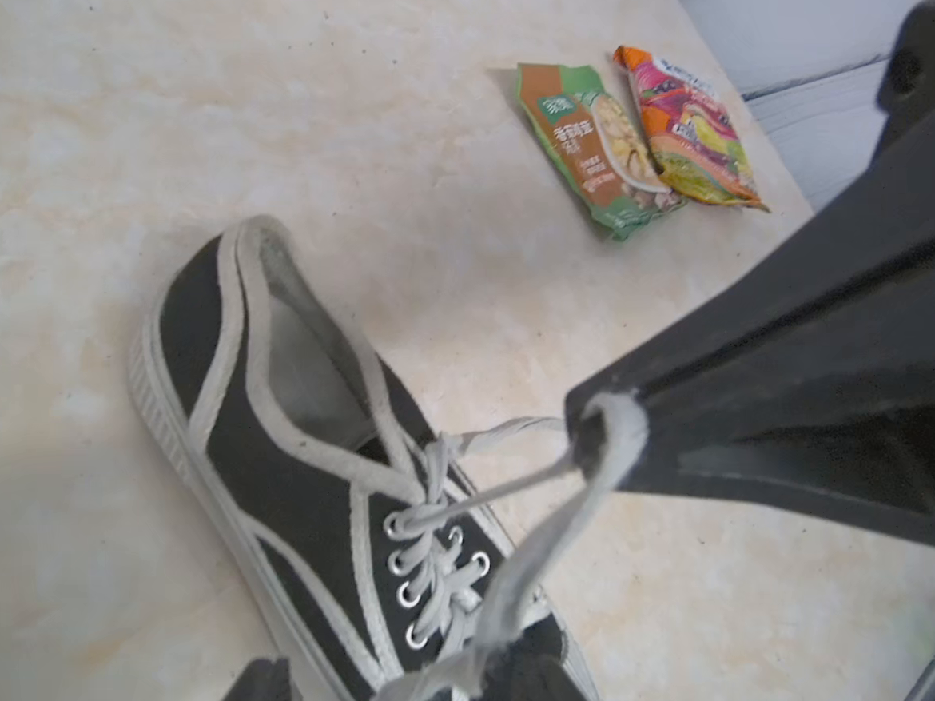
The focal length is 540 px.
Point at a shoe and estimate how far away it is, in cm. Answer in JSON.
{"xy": [292, 431], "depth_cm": 16.1}
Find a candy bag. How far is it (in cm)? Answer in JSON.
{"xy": [702, 157], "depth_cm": 45.0}
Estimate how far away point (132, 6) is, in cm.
28.8
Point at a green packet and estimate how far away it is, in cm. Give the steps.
Location: (585, 128)
Opposite edges: (545, 65), (646, 224)
Size in pixels = √((646 − 545)² + (224 − 65)²) = 188 px
Real size ≈ 14.2 cm
Distance = focal length × real size / size in pixels = 540 × 14.2 / 188 = 40.8 cm
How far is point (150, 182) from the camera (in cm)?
25.1
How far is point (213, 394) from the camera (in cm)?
16.9
